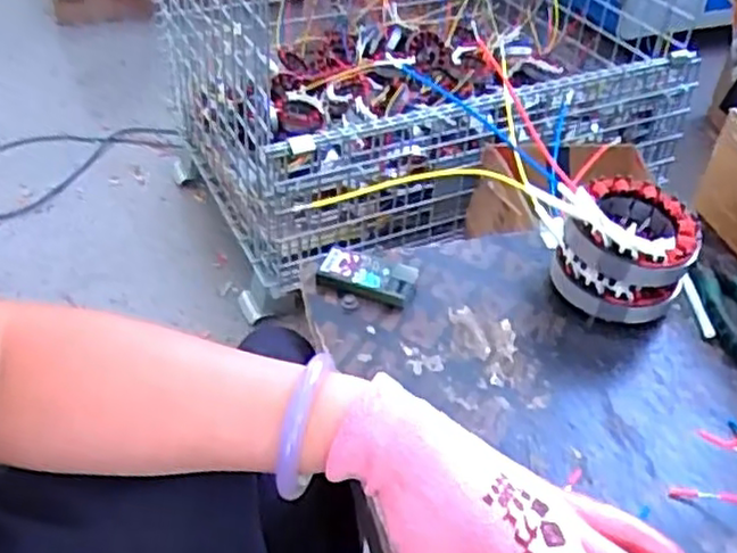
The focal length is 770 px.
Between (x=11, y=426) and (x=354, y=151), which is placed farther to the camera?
(x=354, y=151)

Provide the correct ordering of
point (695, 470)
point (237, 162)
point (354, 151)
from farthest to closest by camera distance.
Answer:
point (237, 162) → point (354, 151) → point (695, 470)

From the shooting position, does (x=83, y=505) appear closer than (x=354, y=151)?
Yes

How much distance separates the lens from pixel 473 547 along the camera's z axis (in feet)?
1.06

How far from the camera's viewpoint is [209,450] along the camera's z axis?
1.169 ft

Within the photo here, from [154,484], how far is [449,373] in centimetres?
19.6

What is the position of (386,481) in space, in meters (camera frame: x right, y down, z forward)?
(0.008, 0.089, 0.332)

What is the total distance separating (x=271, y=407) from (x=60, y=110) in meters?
1.67

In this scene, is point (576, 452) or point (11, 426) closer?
point (11, 426)

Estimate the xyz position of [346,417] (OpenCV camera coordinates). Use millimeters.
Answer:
(-10, 62, 341)

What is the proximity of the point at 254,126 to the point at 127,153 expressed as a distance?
1.885 feet

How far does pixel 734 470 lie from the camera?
444 millimetres

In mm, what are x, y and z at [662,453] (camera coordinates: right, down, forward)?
(173, 104, 452)

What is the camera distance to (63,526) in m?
0.37

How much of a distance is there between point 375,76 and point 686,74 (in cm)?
52.6

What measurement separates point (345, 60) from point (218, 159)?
1.044 ft

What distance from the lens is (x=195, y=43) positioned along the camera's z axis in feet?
4.42

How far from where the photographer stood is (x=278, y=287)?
1.21 metres

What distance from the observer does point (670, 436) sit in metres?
0.46

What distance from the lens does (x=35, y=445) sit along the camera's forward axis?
356 mm

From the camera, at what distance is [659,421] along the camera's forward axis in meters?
0.47

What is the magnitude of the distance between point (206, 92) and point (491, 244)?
949 mm

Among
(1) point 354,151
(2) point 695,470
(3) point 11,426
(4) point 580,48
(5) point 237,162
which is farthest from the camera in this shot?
(4) point 580,48
